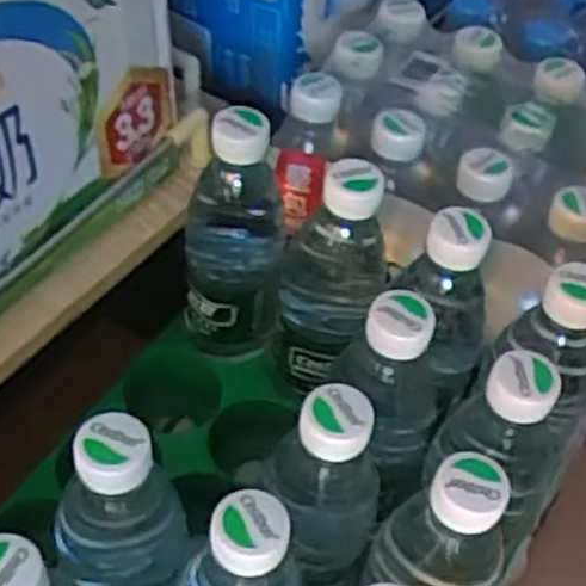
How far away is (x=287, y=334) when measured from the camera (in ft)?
2.00

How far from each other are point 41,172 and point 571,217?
0.30m

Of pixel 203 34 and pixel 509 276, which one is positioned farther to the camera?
pixel 203 34

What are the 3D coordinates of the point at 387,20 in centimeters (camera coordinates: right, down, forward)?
(6.7, -19.3, 68.9)

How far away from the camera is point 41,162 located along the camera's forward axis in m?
0.53

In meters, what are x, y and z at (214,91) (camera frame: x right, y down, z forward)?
(-0.062, -0.159, 0.762)

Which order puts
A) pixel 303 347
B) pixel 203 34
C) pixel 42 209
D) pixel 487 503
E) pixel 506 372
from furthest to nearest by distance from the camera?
pixel 203 34, pixel 303 347, pixel 42 209, pixel 506 372, pixel 487 503

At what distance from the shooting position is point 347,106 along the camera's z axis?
0.64 m

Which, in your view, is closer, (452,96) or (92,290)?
(92,290)

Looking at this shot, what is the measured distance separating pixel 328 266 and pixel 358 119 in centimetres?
10.2

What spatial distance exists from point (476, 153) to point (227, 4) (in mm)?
228

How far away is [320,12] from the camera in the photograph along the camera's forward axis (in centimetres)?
71.3

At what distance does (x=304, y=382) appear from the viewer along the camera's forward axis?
63.0cm

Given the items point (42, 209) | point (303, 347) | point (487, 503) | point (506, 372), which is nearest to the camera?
point (487, 503)

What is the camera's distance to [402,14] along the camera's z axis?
0.70 metres

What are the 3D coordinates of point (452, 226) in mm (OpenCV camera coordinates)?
(85, -35, 508)

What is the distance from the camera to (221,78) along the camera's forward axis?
2.470ft

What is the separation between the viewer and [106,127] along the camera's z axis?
1.853 feet

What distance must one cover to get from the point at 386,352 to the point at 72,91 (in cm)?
22.5

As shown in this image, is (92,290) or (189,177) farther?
(189,177)

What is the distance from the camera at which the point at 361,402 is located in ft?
1.39

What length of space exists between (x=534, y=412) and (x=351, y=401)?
88mm

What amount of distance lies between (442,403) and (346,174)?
160mm
